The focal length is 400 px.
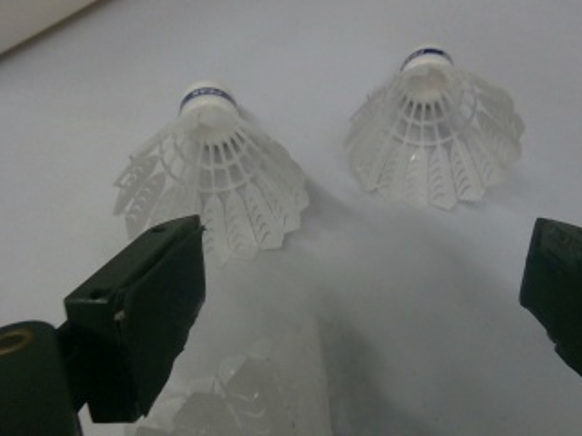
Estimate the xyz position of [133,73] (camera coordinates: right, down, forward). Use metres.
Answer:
(-0.082, -0.076, 0.215)

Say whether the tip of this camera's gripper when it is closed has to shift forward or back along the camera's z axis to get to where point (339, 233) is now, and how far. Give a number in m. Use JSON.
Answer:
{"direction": "forward", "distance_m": 0.052}

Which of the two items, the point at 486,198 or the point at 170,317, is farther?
the point at 486,198

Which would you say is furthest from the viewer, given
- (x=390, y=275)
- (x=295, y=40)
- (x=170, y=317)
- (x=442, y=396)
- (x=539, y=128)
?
(x=295, y=40)

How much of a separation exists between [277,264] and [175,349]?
7.9cm

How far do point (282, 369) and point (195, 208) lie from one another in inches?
2.89

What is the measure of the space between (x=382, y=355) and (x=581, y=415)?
2.72 inches

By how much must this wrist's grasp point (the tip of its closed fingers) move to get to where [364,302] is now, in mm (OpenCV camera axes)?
(10, 26, 38)

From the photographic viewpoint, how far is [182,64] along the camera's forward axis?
0.712 ft

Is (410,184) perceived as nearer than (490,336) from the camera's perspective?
No

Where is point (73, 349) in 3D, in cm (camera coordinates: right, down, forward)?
(-3.5, 2.1, 6.6)

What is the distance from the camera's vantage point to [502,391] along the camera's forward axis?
0.13 meters

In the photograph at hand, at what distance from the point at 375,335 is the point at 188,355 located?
2.67 inches

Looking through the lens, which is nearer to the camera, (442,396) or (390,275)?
(442,396)

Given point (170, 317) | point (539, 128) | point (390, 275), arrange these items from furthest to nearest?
point (539, 128), point (390, 275), point (170, 317)

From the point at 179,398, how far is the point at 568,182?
184 millimetres

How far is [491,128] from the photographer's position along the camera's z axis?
15.2cm

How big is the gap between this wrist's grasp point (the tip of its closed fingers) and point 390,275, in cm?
5.0

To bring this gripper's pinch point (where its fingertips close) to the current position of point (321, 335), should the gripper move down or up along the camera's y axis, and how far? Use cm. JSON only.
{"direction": "down", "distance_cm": 3.7}

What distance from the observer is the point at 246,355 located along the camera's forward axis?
0.14 m

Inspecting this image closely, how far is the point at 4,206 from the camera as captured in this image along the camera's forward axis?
180 millimetres

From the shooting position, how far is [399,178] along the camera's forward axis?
17.5 cm

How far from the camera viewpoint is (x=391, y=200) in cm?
16.9

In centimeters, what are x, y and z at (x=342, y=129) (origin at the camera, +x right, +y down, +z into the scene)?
(2.5, -4.3, 19.0)

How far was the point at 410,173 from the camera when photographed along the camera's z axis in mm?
176

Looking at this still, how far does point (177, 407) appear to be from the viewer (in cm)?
13.4

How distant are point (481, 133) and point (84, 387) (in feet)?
0.53
